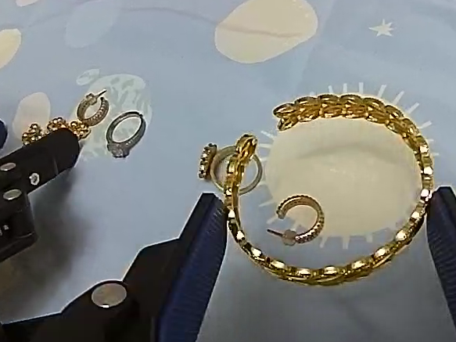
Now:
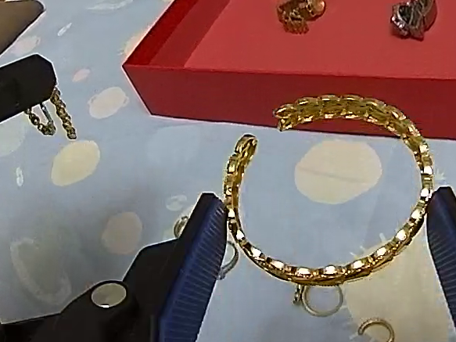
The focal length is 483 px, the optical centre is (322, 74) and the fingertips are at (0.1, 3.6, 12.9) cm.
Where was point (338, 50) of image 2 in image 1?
out of view
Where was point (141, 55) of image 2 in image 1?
out of view
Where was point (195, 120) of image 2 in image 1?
out of view
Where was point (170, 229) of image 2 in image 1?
[78, 106]
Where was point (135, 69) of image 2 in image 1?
out of view
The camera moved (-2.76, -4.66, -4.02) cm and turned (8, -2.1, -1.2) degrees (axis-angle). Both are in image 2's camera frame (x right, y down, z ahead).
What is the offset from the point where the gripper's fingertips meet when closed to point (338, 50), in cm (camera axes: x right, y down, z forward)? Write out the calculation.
Match in image 1: out of view, so can't triangulate
Estimated depth ≈ 35.8 cm
Right of the camera = (x - centre x) * depth / focal length = (338 - 322) * 35.8 / 483 = 1.2 cm
Down from the camera = (y - centre y) * depth / focal length = (50 - 74) * 35.8 / 483 = -1.8 cm
Offset = (right, down, depth) - fingertips = (1.2, -1.8, 35.8) - (0.1, 3.6, 12.9) = (1.1, -5.4, 22.9) cm
Between the fingers? no
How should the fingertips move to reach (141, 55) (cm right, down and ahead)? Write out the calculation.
Match in image 1: out of view, so can't triangulate
Estimated depth ≈ 33.3 cm
Right of the camera ≈ -13.2 cm
Down from the camera ≈ -1.4 cm
Offset = (right, down, depth) - fingertips = (-13.2, -1.4, 33.3) - (0.1, 3.6, 12.9) = (-13.3, -5.0, 20.4) cm
Between the fingers? no
